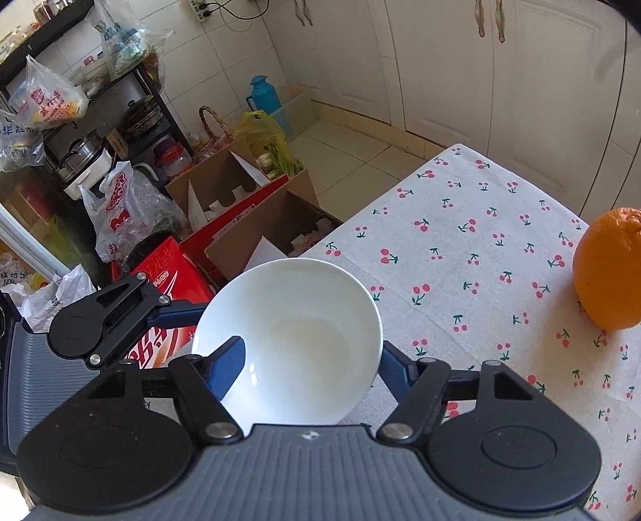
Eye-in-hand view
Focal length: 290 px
How much distance separates the camera from the spot at pixel (292, 73) (cm)? Reply in plain English.
As far as I can tell, the spot at pixel (292, 73) is 138 centimeters from the camera.
Give me the range from the camera to the spot at pixel (472, 344). In cm, please. Reply in plain English.
As far as I can tell, the spot at pixel (472, 344) is 18 centimeters from the camera.
The spot at pixel (303, 101): more than 200 centimeters from the lens or not?
no
